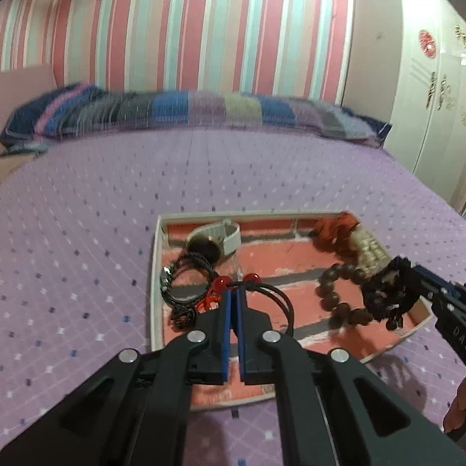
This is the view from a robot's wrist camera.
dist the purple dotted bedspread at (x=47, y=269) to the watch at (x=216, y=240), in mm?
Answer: About 256 millimeters apart.
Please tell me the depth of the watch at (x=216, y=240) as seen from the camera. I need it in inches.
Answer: Depth: 10.2 inches.
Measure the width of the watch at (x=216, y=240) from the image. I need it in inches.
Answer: About 2.8 inches, judging by the image.
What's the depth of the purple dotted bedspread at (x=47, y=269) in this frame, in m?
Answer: Roughly 0.235 meters from the viewpoint.
